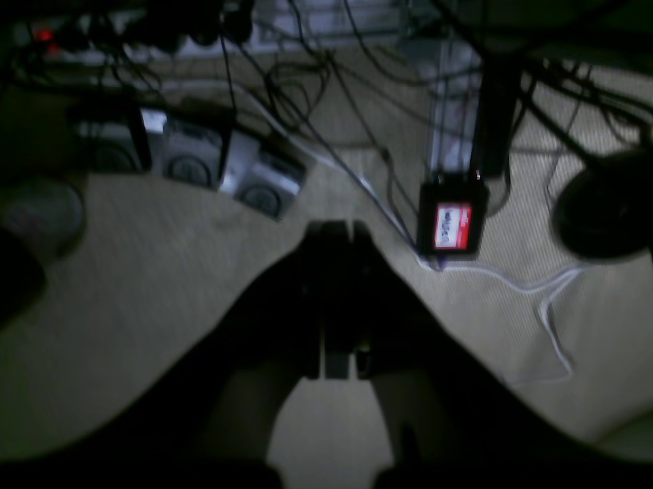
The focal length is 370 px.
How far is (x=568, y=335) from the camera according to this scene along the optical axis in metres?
0.87

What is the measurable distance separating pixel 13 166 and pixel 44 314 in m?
0.34

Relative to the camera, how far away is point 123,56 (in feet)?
1.66

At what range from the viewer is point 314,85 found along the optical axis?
22.64 inches

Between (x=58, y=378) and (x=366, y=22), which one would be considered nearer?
(x=366, y=22)

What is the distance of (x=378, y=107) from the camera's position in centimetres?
58.6

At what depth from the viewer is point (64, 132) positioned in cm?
59.5

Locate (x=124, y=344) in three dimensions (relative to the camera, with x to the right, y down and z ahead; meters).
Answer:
(-0.464, 0.231, 0.852)

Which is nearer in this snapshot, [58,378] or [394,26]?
[394,26]

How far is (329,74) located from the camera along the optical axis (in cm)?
56.6

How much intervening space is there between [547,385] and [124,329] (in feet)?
3.50

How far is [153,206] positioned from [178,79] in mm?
238

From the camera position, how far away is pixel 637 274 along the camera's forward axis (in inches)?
30.32

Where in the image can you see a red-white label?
[452, 227]

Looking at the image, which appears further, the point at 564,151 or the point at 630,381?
the point at 630,381

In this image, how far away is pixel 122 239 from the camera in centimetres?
71.3

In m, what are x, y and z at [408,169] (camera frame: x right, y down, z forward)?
(0.143, -0.130, 0.641)

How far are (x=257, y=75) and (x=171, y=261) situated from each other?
1.303 feet
